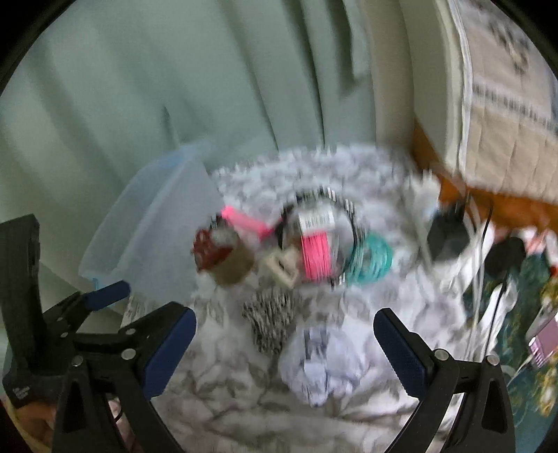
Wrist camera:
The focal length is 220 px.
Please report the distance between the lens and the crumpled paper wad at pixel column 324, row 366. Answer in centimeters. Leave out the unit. 18.0
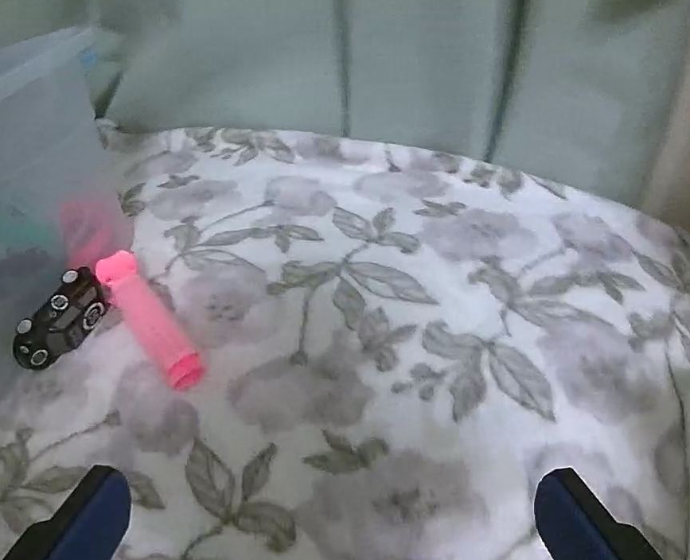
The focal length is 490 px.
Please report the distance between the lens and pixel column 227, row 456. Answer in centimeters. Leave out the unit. 21.1
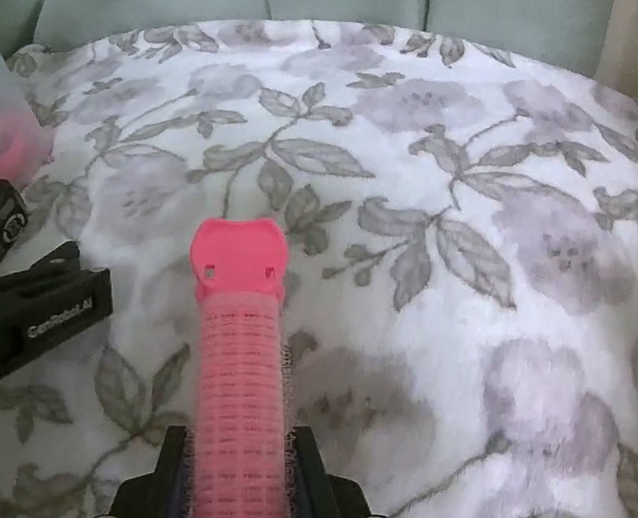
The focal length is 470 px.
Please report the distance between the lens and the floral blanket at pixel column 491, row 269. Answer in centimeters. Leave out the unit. 19.0
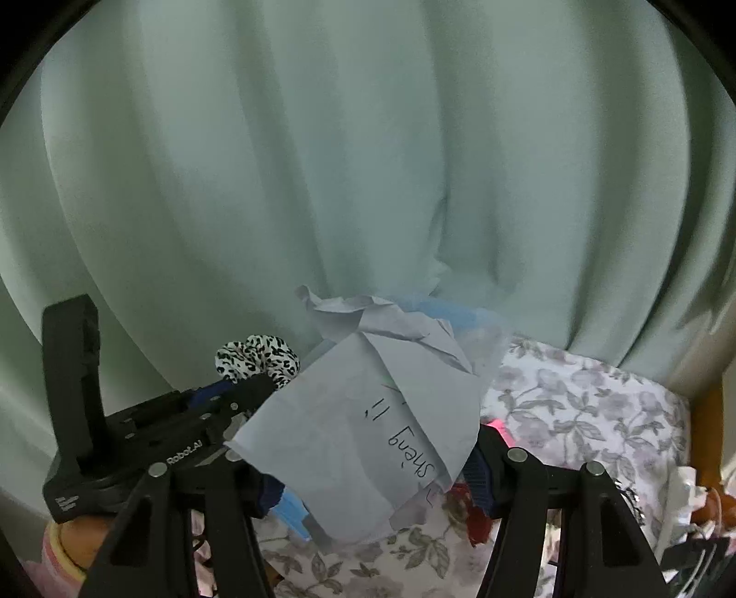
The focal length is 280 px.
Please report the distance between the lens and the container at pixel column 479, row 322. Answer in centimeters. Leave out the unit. 34.7
